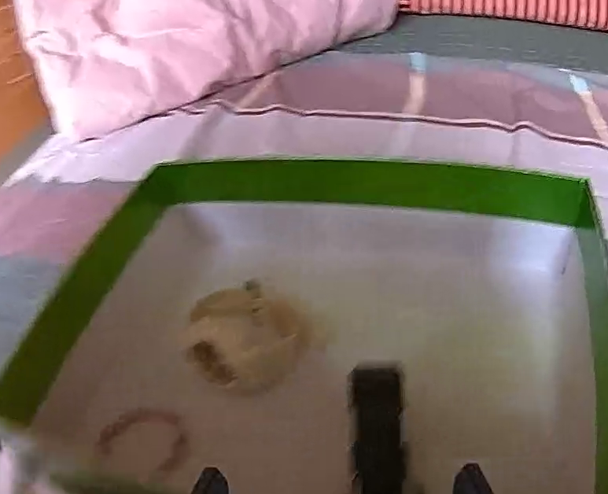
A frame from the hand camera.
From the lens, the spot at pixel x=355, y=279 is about thirty-one centimetres away.
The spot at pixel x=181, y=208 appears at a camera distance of thirty-four centimetres.
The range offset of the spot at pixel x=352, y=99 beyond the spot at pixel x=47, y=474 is thirty centimetres.
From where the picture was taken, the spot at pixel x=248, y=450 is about twenty-two centimetres away.
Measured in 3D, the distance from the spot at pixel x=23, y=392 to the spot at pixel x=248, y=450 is twelve centimetres.
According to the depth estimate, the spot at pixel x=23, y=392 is twenty-one centimetres from the camera.
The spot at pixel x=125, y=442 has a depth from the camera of twenty-four centimetres.
